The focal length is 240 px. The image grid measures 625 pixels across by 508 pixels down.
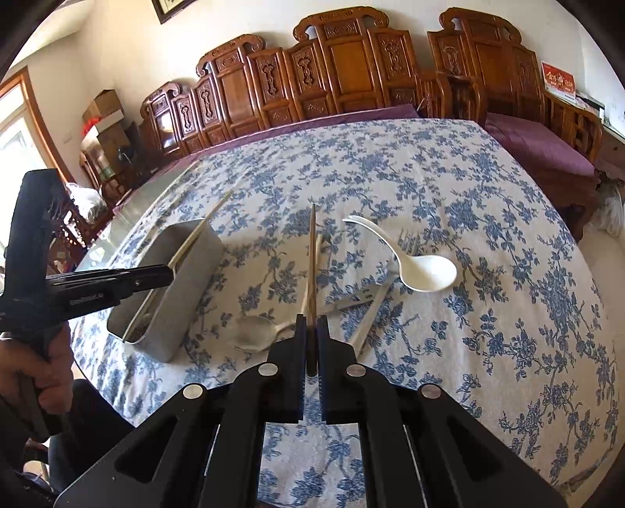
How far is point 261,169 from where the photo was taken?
53.0cm

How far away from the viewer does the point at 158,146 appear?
5.004 feet

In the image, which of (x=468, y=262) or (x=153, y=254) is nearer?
(x=468, y=262)

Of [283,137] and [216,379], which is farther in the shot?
[283,137]

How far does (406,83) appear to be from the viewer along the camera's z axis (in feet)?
2.983

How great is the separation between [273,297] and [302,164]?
331mm

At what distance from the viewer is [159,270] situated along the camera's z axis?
0.590 feet

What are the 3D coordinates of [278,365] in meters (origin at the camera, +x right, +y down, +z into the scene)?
(-0.012, 0.039, 0.085)

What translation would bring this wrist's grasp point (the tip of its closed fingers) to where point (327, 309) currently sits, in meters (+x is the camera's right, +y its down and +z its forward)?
(0.016, 0.009, 0.108)

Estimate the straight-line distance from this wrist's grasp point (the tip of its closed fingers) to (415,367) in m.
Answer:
0.113

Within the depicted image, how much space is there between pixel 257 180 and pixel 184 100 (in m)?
1.472

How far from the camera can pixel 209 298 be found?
0.970 feet

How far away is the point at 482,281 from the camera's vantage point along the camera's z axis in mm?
207

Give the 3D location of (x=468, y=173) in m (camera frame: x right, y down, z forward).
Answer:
(0.275, -0.157, 0.332)

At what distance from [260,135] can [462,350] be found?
1.359 meters

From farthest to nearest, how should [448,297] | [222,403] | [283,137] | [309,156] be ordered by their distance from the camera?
[283,137]
[309,156]
[448,297]
[222,403]

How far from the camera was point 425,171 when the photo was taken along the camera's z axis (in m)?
0.361

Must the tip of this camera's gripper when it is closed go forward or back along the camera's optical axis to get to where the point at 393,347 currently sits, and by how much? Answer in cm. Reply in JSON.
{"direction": "forward", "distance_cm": 6.7}

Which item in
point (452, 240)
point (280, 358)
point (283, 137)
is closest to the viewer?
point (280, 358)

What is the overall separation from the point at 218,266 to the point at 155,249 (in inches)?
5.09

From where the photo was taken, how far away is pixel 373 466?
0.041m

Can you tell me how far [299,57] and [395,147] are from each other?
1059mm

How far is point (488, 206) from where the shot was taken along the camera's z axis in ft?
0.889

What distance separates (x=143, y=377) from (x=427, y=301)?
35.2cm

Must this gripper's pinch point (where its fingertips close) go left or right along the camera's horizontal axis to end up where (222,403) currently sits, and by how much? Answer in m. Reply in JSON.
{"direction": "left", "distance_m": 0.031}

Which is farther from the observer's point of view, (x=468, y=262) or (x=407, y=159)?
(x=407, y=159)

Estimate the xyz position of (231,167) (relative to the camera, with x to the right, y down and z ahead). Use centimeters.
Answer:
(-22.2, -26.8, 61.0)
